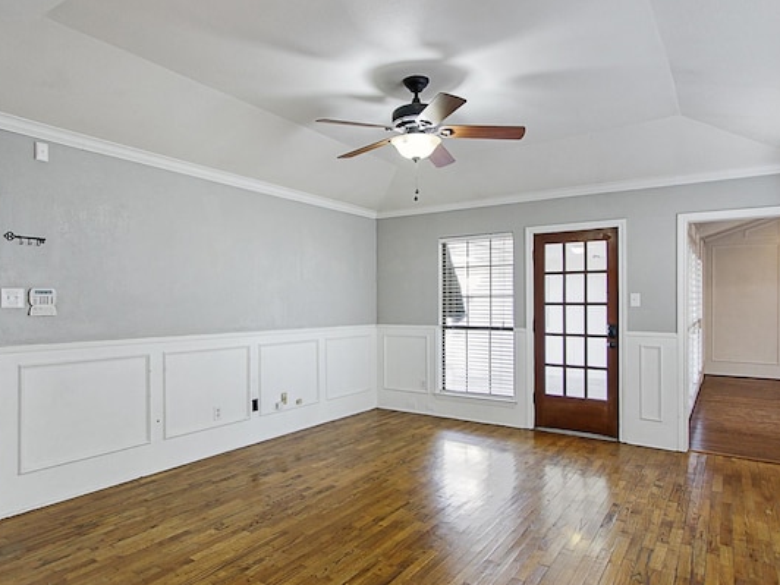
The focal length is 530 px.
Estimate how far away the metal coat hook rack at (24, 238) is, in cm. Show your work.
Opposite edges: (2, 235), (45, 243)
Physical size ≈ 28.7 cm
Size in pixels = √((45 − 2)² + (243 − 235)²) = 44 px
Distance = focal length × physical size ÷ size in pixels = 530 × 28.7 ÷ 44 = 345.7 cm
